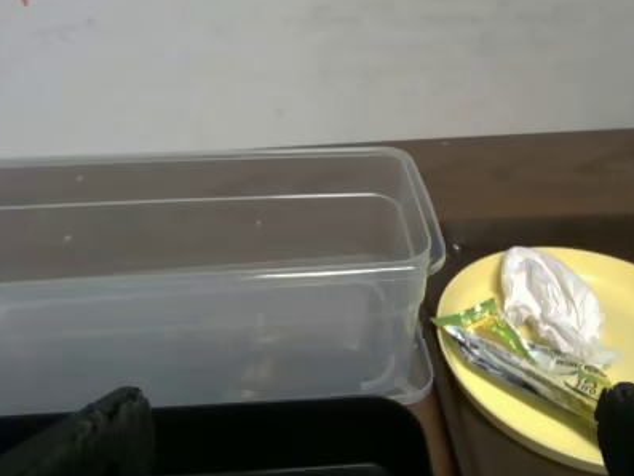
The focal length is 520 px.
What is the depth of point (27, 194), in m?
0.332
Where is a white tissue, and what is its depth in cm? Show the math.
Pixel: (551, 304)
Edge pixels: (502, 269), (601, 336)
Span in the image = √((601 − 502)² + (336 − 269)²) = 120 px
True span ≈ 7.4 cm
Depth = focal length × true span / span in the image = 520 × 7.4 / 120 = 32.1 cm
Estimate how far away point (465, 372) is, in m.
0.298
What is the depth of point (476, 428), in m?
0.278
